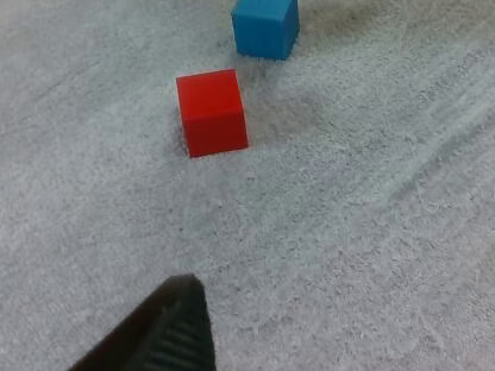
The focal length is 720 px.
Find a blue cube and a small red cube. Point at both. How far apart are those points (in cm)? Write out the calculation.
Blue cube: at (265, 13), depth ≈ 51.9 cm
Small red cube: at (210, 96), depth ≈ 46.8 cm
Difference across the image ≈ 6.7 cm
Depth difference = 51.9 - 46.8 = 5.1 cm
Total distance = √(difference across the image² + depth difference²) = √(6.7² + 5.1²) = 8.4 cm
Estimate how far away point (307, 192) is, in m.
0.461
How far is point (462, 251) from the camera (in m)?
0.430
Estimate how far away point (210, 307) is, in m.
0.407
